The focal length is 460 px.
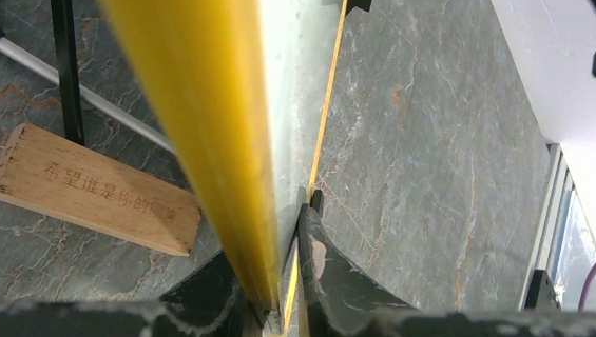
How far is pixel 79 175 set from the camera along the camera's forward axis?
0.155 m

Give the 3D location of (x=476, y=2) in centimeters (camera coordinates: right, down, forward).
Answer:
(18.7, -17.5, 47.6)

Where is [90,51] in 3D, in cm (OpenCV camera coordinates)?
(-8.2, -4.7, 17.5)

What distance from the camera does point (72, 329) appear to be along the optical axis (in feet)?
0.106

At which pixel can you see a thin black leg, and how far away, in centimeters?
[60,22], 16.2 centimeters

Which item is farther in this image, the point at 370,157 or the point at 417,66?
the point at 417,66

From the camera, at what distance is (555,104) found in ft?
1.913

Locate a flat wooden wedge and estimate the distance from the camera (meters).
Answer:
(95, 193), 0.159 meters

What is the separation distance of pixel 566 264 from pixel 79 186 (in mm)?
613

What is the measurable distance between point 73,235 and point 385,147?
0.704ft

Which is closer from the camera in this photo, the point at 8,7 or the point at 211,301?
the point at 211,301

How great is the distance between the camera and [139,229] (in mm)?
171

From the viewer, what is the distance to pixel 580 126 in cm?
59.5

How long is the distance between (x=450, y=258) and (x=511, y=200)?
5.99 inches

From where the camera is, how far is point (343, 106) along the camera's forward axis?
0.291 m

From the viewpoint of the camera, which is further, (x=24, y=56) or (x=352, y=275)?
(x=24, y=56)

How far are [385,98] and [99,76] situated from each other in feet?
0.676

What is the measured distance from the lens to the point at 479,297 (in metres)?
0.402

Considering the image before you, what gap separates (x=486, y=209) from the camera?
1.428 ft
